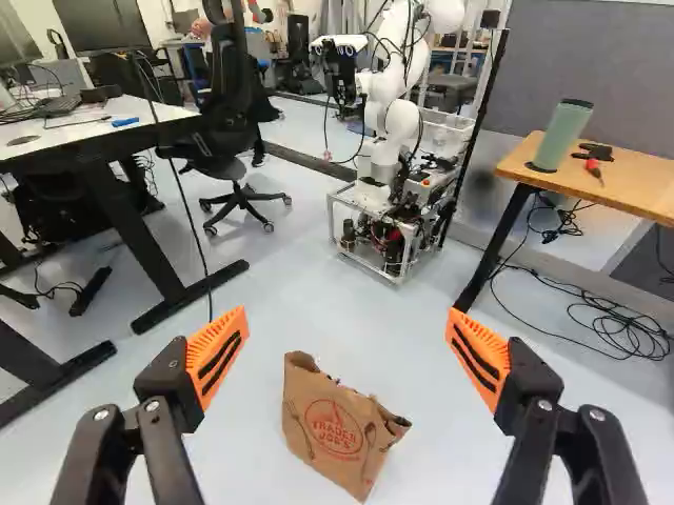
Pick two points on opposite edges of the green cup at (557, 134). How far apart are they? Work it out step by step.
Real span ≈ 8.2 cm
Endpoints: (546, 128), (573, 142)
Apparent span = √((573 − 546)² + (142 − 128)²) = 30 px
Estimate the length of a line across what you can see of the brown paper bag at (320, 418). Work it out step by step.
Real span ≈ 33.1 cm
Endpoints: (282, 393), (385, 461)
Apparent span = √((385 − 282)² + (461 − 393)²) = 123 px
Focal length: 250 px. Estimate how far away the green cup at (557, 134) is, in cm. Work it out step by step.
Depth = focal length × real span / apparent span = 250 × 8.2 / 30 = 68.3 cm
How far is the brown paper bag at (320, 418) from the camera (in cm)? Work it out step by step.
Depth = focal length × real span / apparent span = 250 × 33.1 / 123 = 67.3 cm
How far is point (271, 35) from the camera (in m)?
5.472
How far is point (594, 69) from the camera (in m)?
0.940
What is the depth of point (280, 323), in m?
1.176
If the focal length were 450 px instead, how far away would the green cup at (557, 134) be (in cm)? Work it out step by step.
Depth = focal length × real span / apparent span = 450 × 8.2 / 30 = 123.0 cm
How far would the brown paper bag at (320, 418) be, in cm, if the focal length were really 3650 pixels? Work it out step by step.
Depth = focal length × real span / apparent span = 3650 × 33.1 / 123 = 982.2 cm
